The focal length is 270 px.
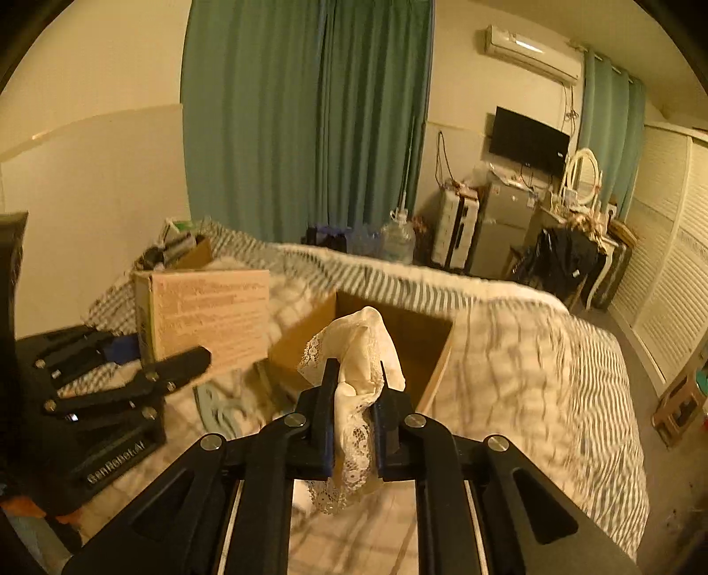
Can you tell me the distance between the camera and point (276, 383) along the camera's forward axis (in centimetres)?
37.0

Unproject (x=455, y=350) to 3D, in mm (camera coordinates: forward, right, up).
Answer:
(421, 167, -89)

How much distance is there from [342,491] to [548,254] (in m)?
1.40

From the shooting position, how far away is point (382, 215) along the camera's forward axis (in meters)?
2.14

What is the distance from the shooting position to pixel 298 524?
208mm

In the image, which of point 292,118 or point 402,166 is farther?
point 402,166

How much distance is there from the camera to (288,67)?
3.829ft

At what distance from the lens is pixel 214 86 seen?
737 mm

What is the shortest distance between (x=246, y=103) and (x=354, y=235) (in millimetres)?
1223

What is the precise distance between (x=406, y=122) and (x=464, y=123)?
43.8cm

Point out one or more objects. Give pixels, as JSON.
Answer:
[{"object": "cardboard box", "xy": [435, 354]}, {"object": "lace cloth", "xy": [361, 367]}]

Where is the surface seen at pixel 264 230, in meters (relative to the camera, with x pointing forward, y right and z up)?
(1.516, -0.520, 0.392)

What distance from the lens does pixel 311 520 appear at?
21.0 cm

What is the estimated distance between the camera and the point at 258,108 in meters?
1.07

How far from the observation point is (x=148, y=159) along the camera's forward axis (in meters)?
0.56

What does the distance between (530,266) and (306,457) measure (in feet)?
4.66

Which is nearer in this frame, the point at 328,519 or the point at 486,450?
the point at 486,450

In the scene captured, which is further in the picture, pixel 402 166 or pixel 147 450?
pixel 402 166
